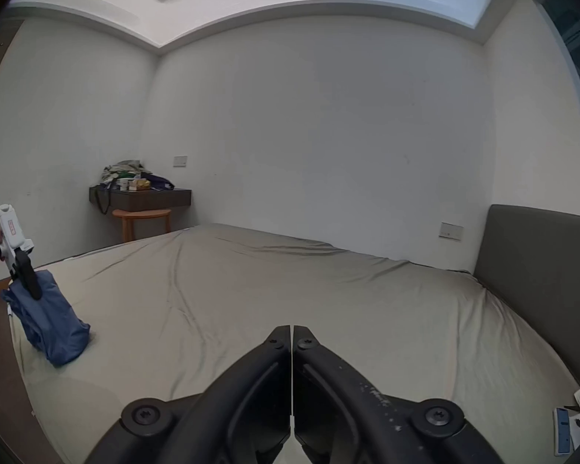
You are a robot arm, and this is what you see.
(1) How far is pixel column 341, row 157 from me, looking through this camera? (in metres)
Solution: Maybe 1.27 metres.
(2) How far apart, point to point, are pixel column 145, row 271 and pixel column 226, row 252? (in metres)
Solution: 0.42 metres
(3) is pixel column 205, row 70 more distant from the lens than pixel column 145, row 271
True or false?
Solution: true
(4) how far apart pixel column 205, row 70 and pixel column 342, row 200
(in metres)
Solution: The distance is about 1.72 metres.
